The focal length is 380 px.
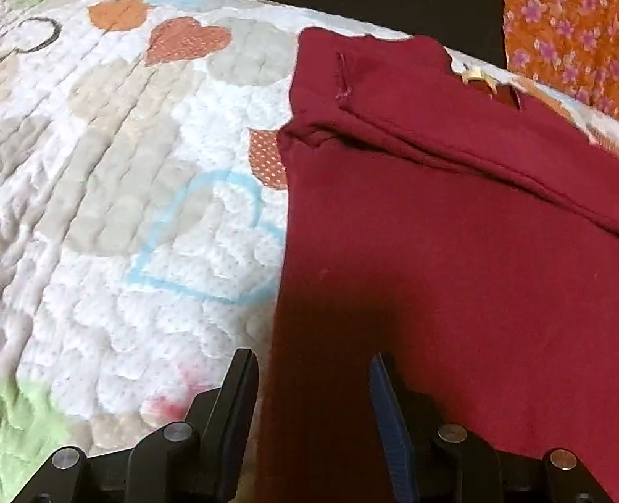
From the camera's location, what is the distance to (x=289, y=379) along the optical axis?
155 millimetres

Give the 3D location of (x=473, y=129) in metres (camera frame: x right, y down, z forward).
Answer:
(0.127, -0.096, 0.268)

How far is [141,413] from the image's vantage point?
14.0cm

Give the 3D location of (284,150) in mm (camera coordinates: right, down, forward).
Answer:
(-17, -68, 249)

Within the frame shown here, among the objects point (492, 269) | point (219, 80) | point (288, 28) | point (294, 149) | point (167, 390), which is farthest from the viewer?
point (288, 28)

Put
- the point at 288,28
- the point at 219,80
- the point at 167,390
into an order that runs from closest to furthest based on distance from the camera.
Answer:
the point at 167,390
the point at 219,80
the point at 288,28

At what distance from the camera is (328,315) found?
17.8cm

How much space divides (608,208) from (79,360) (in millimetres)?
406

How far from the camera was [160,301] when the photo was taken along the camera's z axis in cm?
17.6

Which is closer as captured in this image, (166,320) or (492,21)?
(166,320)

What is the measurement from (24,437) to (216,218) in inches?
6.11

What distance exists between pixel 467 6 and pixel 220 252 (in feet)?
1.628

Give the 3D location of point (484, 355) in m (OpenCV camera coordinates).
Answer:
(0.093, 0.054, 0.181)

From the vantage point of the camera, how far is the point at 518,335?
7.53 inches

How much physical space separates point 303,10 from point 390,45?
0.161m

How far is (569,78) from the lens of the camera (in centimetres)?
47.2

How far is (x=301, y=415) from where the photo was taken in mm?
147

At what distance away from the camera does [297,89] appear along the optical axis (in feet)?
0.880

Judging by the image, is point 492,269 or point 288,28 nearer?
point 492,269

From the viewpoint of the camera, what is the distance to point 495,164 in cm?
25.5

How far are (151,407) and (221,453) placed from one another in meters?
0.089

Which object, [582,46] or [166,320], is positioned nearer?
[166,320]

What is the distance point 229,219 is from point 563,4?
0.570 metres
